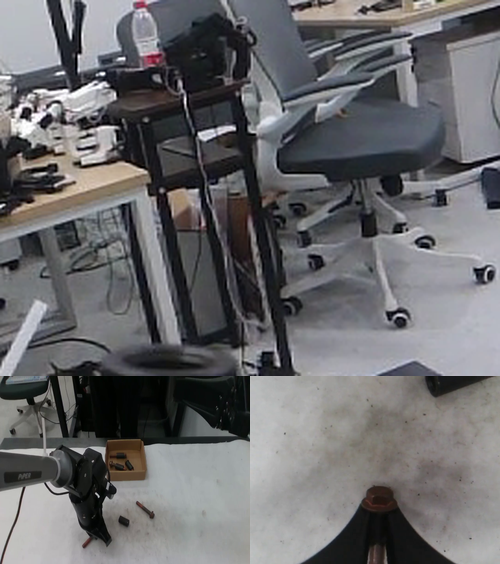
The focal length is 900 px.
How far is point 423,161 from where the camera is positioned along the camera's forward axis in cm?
269.2

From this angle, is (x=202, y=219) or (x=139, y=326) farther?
(x=139, y=326)

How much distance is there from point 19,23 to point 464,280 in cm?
247.1

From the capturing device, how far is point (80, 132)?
83.15 inches

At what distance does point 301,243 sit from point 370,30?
35.28 inches

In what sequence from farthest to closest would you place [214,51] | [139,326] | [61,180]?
[139,326] > [214,51] > [61,180]

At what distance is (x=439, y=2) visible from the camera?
3.70m

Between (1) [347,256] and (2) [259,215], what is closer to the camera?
(2) [259,215]

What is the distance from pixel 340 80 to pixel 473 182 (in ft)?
3.89

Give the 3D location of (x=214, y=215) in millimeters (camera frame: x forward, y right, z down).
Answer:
(2596, -101, 79)

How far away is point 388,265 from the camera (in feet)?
10.18

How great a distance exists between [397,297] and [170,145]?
948 mm

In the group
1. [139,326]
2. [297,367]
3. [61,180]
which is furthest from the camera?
[139,326]

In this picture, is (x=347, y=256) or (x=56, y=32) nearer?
(x=56, y=32)

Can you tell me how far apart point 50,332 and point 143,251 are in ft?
4.01

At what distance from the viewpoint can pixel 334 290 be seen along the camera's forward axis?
301.6 cm

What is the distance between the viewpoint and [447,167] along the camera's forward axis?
12.927ft

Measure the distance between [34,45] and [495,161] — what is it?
2171 millimetres

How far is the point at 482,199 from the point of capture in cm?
362.1

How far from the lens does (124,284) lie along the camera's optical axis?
339.1cm

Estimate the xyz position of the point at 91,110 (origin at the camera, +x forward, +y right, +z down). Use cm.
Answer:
(211.9, -37.5, -18.4)

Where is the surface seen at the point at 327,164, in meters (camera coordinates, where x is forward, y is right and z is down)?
(2.709, 0.227, -0.071)

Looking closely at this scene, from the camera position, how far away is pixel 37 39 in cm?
431.2
